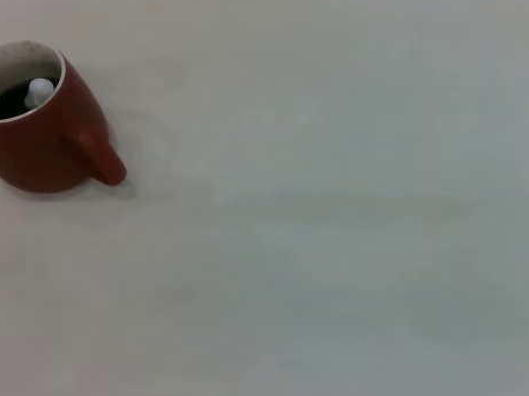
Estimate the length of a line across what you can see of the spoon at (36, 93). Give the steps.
Real size ≈ 2.5 cm
Edge pixels: (26, 104), (49, 81)
Size in pixels = √((49 − 26)² + (104 − 81)²) = 33 px
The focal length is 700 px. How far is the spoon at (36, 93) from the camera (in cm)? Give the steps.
Depth = focal length × real size ÷ size in pixels = 700 × 2.5 ÷ 33 = 53.0 cm
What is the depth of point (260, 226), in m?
0.553
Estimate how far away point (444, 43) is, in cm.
65.0
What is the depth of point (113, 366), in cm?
49.7
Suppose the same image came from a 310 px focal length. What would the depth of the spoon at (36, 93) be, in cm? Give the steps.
Depth = focal length × real size ÷ size in pixels = 310 × 2.5 ÷ 33 = 23.5 cm
